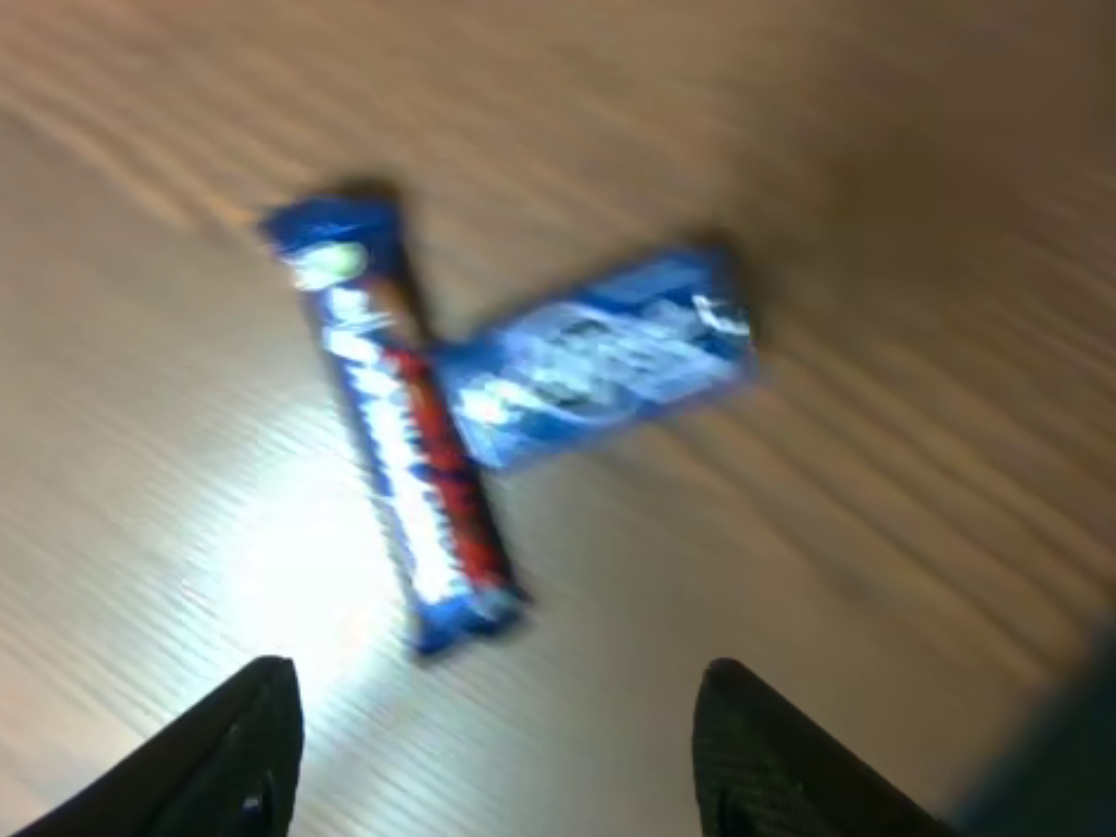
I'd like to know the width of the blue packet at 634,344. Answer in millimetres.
39 millimetres.
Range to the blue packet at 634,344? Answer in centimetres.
20.3 centimetres.
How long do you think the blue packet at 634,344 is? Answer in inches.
3.2 inches.
